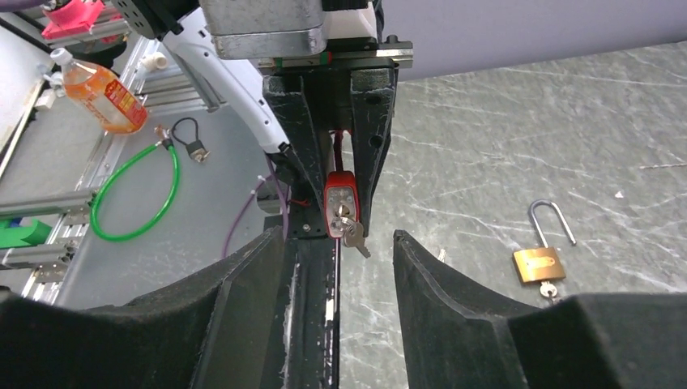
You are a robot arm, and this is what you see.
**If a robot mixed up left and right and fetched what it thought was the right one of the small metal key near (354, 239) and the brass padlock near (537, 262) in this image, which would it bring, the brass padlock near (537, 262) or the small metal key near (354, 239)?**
The small metal key.

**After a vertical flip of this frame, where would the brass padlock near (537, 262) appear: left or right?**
Right.

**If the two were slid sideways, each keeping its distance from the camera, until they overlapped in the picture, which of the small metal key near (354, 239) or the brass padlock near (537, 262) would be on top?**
The small metal key.

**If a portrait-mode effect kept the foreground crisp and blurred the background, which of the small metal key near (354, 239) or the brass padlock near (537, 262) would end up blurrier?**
The brass padlock.

